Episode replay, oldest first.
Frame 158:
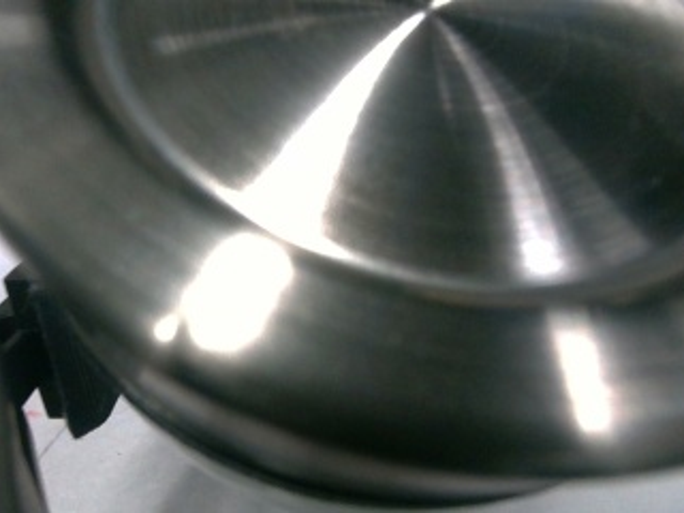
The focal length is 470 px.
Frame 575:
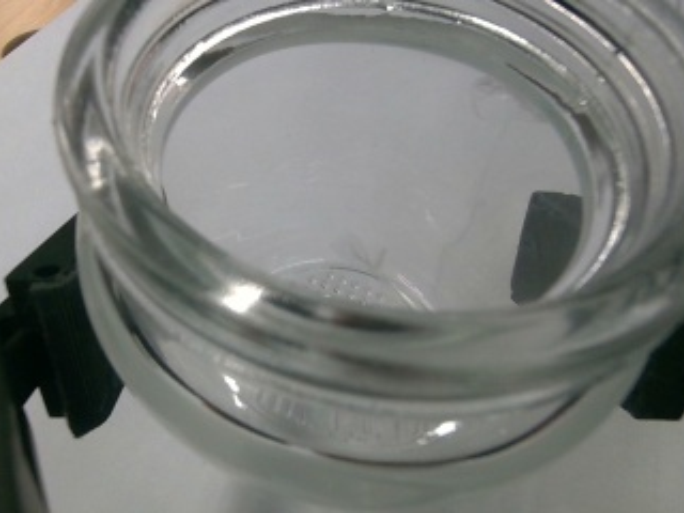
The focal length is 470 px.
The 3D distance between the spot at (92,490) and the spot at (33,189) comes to six inches.
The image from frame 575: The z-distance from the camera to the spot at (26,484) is two inches.
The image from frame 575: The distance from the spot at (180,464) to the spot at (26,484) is five inches.
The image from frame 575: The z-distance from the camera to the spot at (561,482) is seven inches.
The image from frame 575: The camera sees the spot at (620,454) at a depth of seven inches.
